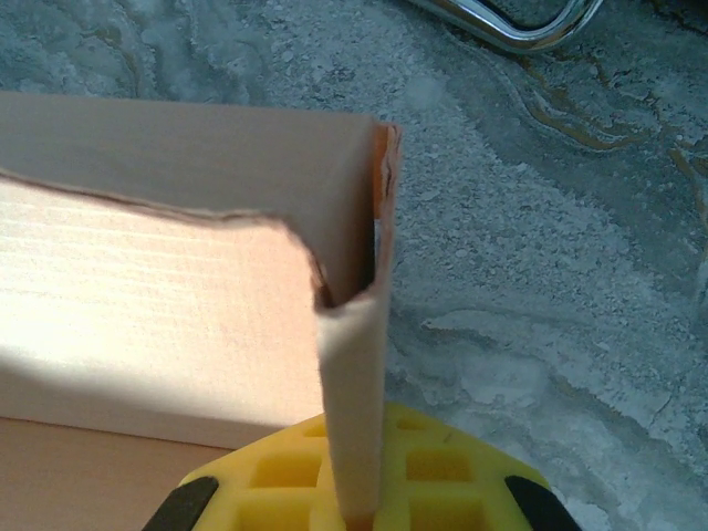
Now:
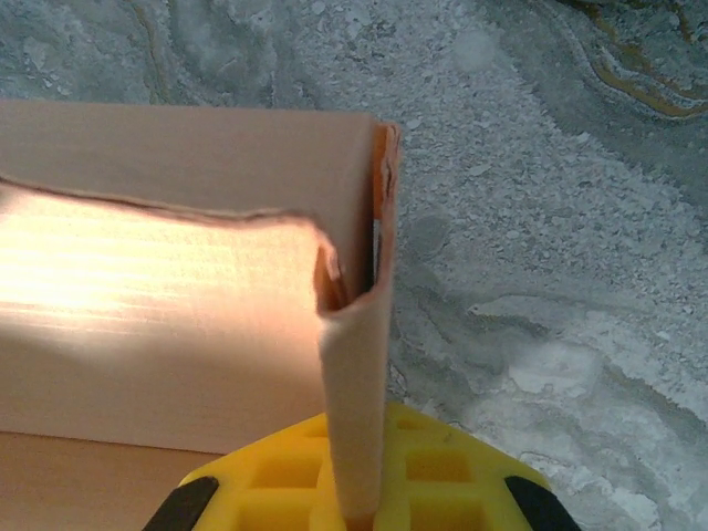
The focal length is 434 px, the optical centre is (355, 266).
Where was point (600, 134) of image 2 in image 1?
[536, 164]
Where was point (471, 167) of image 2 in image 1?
[422, 193]
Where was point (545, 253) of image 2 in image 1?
[492, 270]
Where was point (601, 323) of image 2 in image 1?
[545, 335]
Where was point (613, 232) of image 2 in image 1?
[552, 251]
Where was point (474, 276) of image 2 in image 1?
[426, 291]
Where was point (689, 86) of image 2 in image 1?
[610, 124]
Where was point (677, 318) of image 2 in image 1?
[615, 329]
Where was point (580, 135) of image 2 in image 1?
[518, 165]
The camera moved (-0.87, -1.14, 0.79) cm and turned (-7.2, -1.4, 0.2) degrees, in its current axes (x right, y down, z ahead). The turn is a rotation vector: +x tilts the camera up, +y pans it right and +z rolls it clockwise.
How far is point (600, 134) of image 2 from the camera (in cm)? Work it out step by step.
Match in image 1: (536, 164)
Lens distortion: small
Corrected for the turn = (536, 164) rotated by (7.2, 1.4, -0.2) degrees = (556, 102)
Disparity in x = 556 − 600 = -44 px
Pixels from centre = 556 − 355 = 201 px
Depth = (focal length × move right − pixels from centre × move ahead) / disparity = (434 × (-0.87) − 201 × 0.79) / (-44) = (-377.58 − 158.79) / (-44) = -536.37 / (-44) = 12.2 cm
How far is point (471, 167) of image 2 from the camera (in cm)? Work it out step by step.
Match in image 1: (422, 193)
Lens distortion: small
Corrected for the turn = (422, 193) rotated by (7.2, 1.4, -0.2) degrees = (435, 135)
Disparity in x = 435 − 471 = -36 px
Pixels from centre = 435 − 355 = 80 px
Depth = (focal length × move right − pixels from centre × move ahead) / disparity = (434 × (-0.87) − 80 × 0.79) / (-36) = (-377.58 − 63.2) / (-36) = -440.78 / (-36) = 12.2 cm
